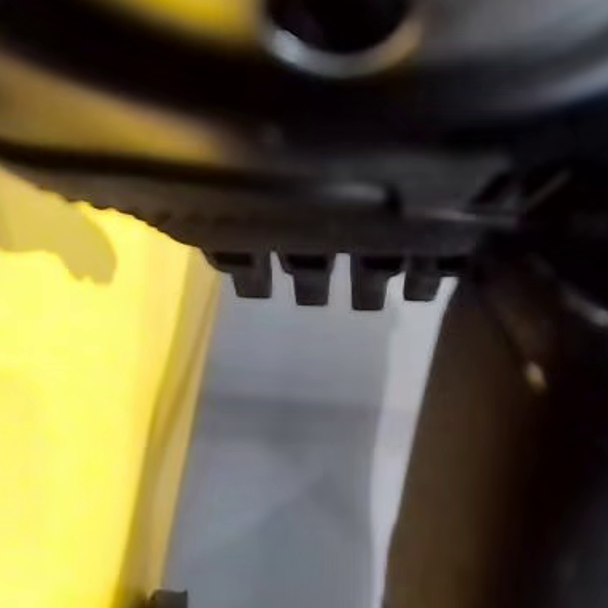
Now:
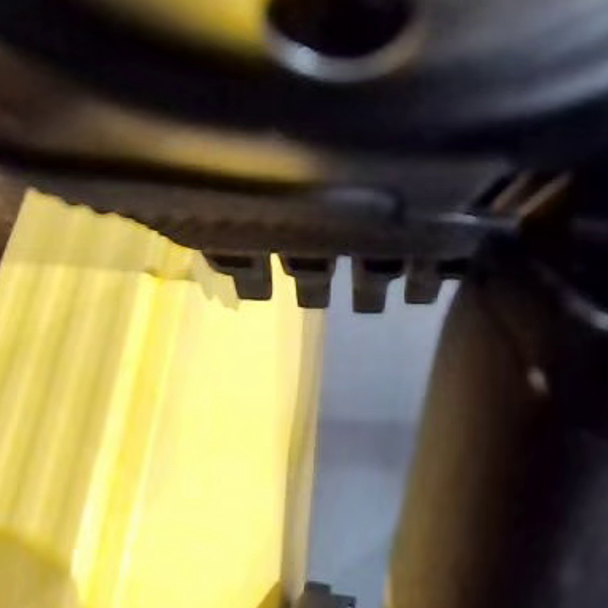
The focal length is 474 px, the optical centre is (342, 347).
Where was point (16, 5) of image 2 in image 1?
on the gripper
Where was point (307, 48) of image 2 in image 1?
moved
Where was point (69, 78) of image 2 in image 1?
on the gripper
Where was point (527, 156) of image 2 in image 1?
on the gripper
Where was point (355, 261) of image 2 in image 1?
on the gripper
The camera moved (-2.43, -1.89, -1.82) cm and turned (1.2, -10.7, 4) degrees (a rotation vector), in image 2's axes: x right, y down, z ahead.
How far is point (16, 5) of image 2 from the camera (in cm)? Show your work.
Same point in image 1: it moves with the camera, so can't triangulate
Estimated depth ≈ 4.0 cm
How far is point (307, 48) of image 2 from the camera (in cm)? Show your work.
Same point in image 1: it moved, so can't triangulate
Estimated depth ≈ 4.3 cm
